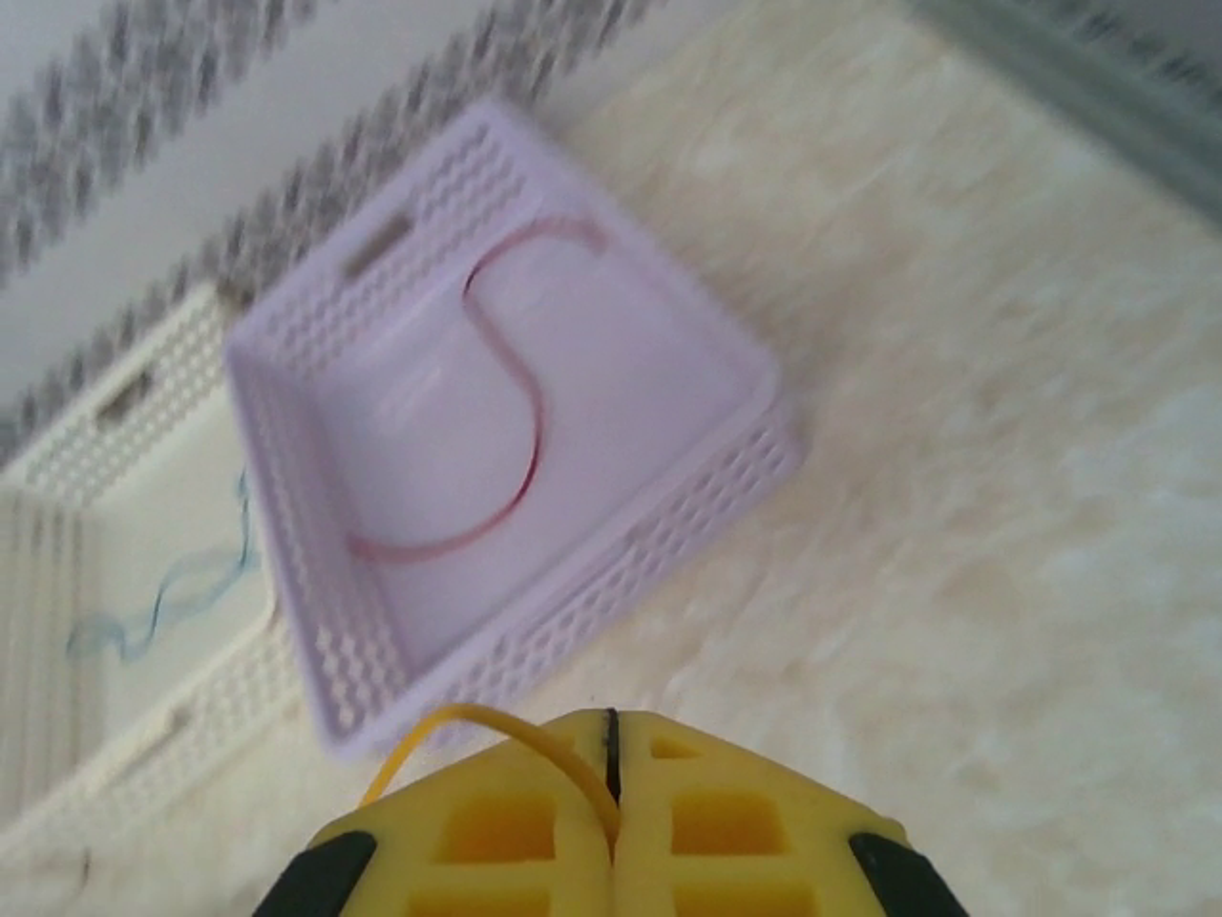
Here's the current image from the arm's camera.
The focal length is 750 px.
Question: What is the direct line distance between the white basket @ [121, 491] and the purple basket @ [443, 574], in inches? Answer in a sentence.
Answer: Between the white basket @ [121, 491] and the purple basket @ [443, 574], the distance is 15.4 in.

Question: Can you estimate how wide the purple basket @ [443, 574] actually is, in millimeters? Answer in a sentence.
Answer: The purple basket @ [443, 574] is roughly 254 mm across.

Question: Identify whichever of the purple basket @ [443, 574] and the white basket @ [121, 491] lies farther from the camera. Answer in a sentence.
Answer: Looking at the purple basket @ [443, 574] and the white basket @ [121, 491], the one further back is the white basket.

